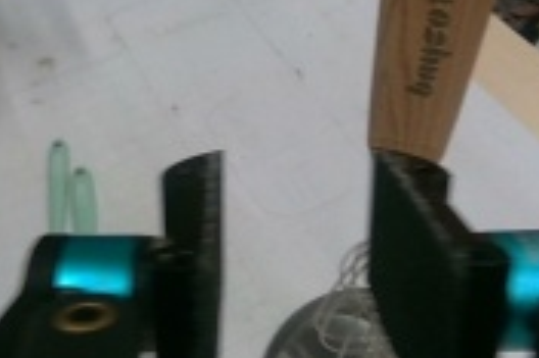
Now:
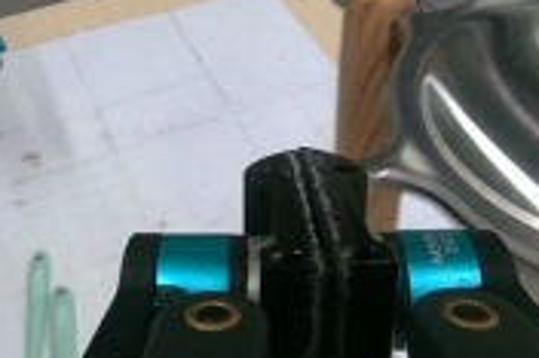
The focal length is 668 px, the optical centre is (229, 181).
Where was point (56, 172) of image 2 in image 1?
[71, 73]
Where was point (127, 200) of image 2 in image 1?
[139, 90]
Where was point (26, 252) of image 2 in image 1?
[45, 141]
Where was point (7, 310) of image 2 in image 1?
[30, 192]
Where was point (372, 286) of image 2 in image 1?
on the gripper
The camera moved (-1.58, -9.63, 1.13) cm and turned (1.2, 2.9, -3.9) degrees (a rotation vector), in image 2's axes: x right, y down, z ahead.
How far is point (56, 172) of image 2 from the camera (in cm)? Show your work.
Match in image 1: (71, 73)
Lens distortion: small
Corrected for the turn = (71, 73) rotated by (-1.2, -2.9, 3.9) degrees = (43, 74)
Shift in y = 74 - 172 = -98 px
Pixels from centre = 74 - 181 = -107 px
Depth = (focal length × move down - pixels from centre × move ahead) / shift = (668 × (-9.63) - (-107) × 1.13) / (-98) = (-6432.84 - (-120.91)) / (-98) = -6311.93 / (-98) = 64.4 cm
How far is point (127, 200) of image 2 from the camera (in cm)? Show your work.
Match in image 1: (139, 90)
Lens distortion: small
Corrected for the turn = (139, 90) rotated by (-1.2, -2.9, 3.9) degrees = (111, 96)
Shift in y = 96 - 200 = -104 px
Pixels from centre = 96 - 181 = -85 px
Depth = (focal length × move down - pixels from centre × move ahead) / shift = (668 × (-9.63) - (-85) × 1.13) / (-104) = (-6432.84 - (-96.05)) / (-104) = -6336.79 / (-104) = 60.9 cm
